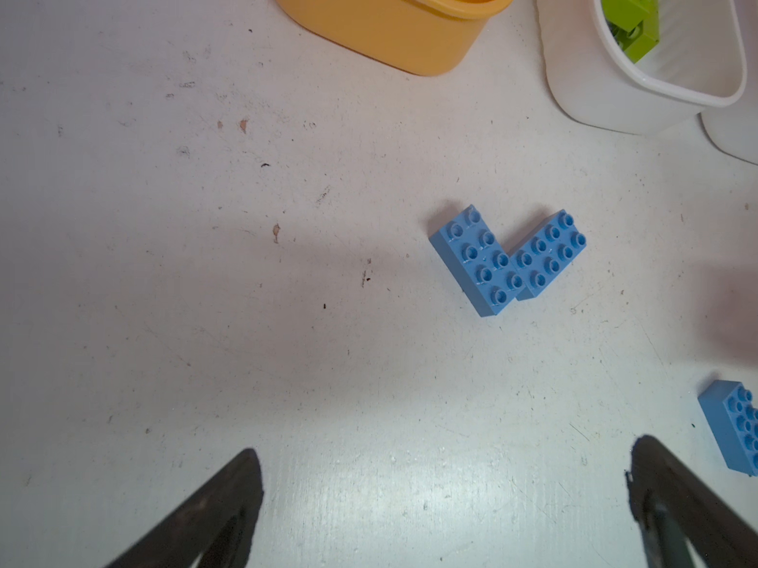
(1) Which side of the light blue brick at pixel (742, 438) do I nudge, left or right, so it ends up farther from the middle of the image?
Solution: left
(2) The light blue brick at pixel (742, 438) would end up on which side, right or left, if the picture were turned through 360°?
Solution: right
